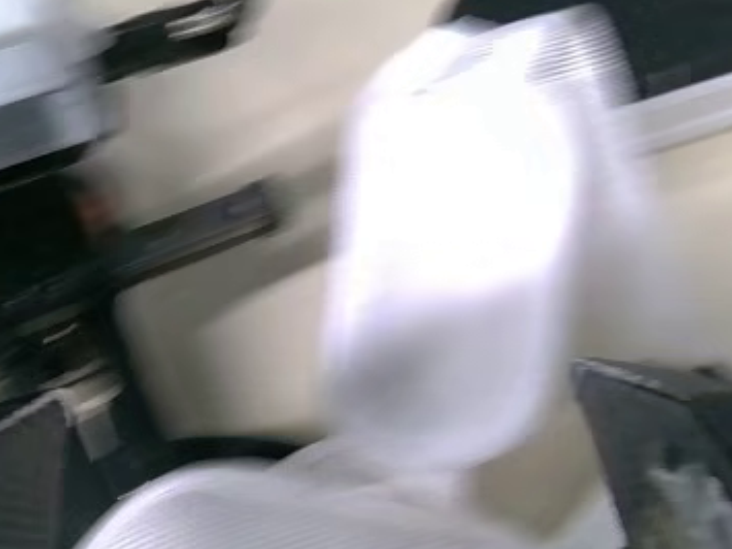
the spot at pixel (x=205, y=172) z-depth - 27 centimeters
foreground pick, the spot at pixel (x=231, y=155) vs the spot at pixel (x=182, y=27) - the spot at pixel (x=182, y=27)
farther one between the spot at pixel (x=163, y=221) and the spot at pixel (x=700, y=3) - the spot at pixel (x=700, y=3)
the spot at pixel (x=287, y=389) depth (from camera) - 22 centimeters
